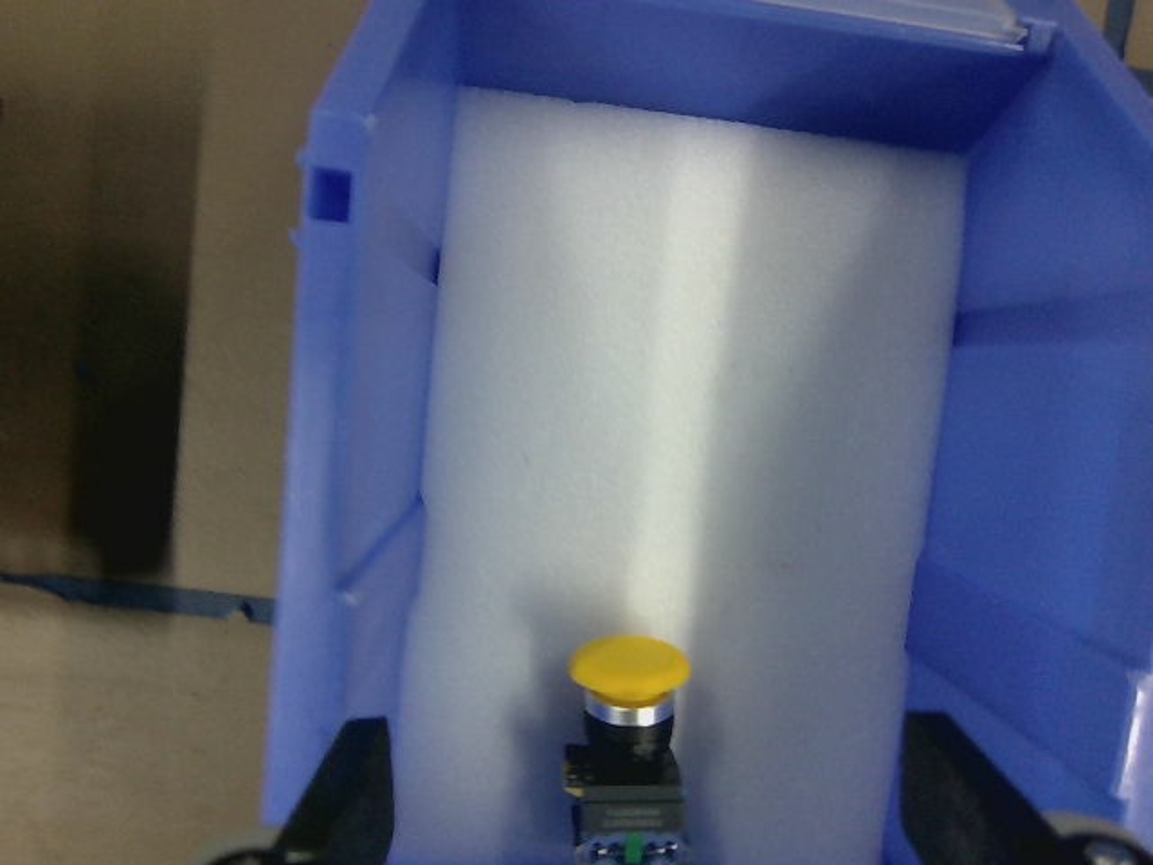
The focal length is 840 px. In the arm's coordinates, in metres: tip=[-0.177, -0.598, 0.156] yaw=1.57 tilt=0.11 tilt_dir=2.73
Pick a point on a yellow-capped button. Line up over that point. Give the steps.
Yellow-capped button: at (631, 671)
Where the gripper would land: (600, 597)
Offset right in the image ≈ 0.008 m
Offset up in the image ≈ -0.019 m
Image right, in the arm's axes = (cos(yaw), sin(yaw)) = (cos(1.57), sin(1.57)) = (0.001, 1.000)
Image up, in the arm's axes = (-sin(yaw), cos(yaw)) = (-1.000, 0.001)
Move = offset right × image right + offset up × image up = 0.008 × (0.001, 1.000) + (-0.019) × (-1.000, 0.001) = (0.019, 0.008) m
New position = tip + move = (-0.177, -0.598) + (0.019, 0.008) = (-0.158, -0.590) m
Length of the move = √(0.019² + 0.008²) = 0.021 m
Lined up already (within 0.02 m)? 0.021 ≥ 0.02, so no
